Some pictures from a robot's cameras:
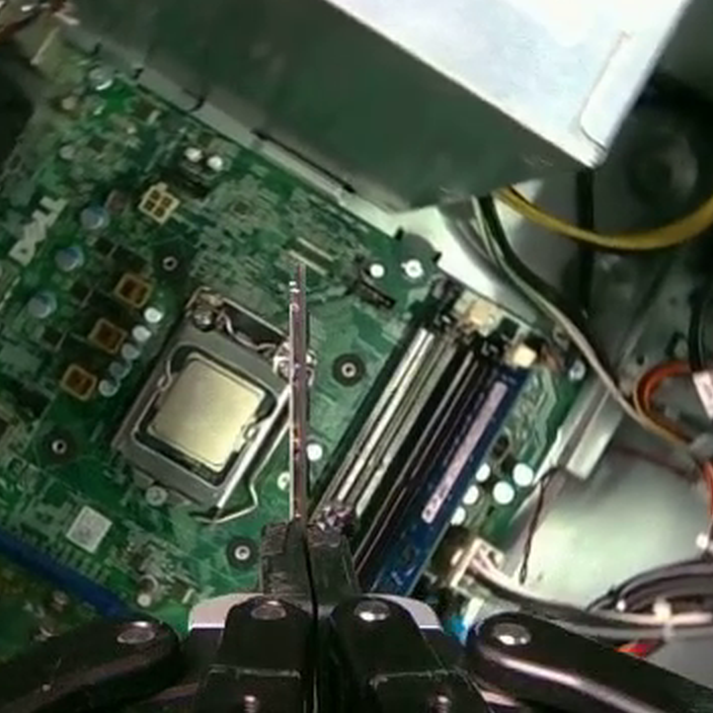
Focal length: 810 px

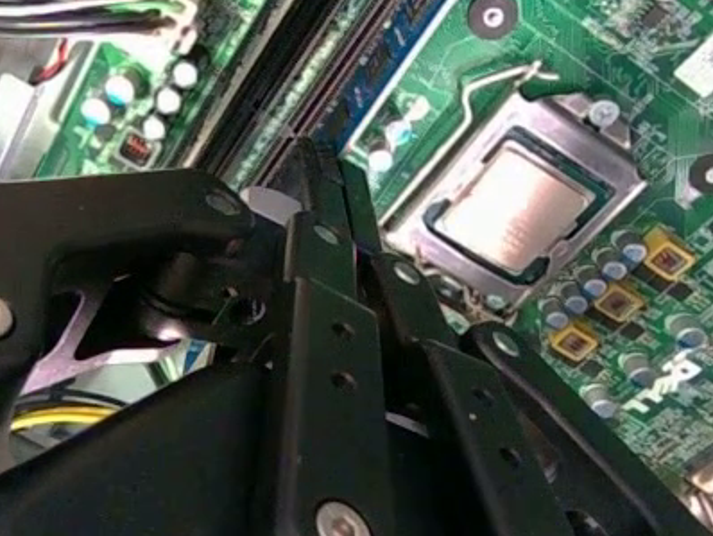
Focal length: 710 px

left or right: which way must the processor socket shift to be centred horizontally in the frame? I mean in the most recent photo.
Left.

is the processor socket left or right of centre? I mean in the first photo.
Left.

